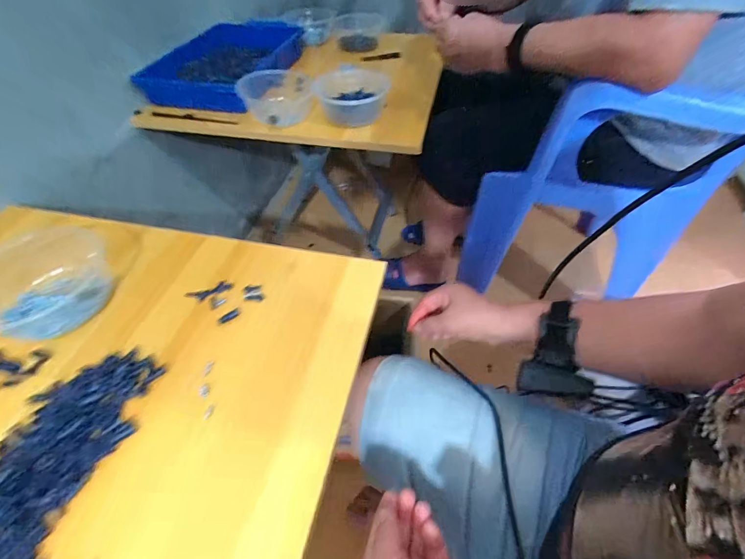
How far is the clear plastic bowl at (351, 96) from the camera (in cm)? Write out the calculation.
Edges: (312, 88), (390, 88)
Physical size ≈ 13.9 cm
Size in the image = 390 − 312 = 78 px
Focal length ≈ 370 px
Depth = focal length × physical size / size in the image = 370 × 13.9 / 78 = 65.9 cm
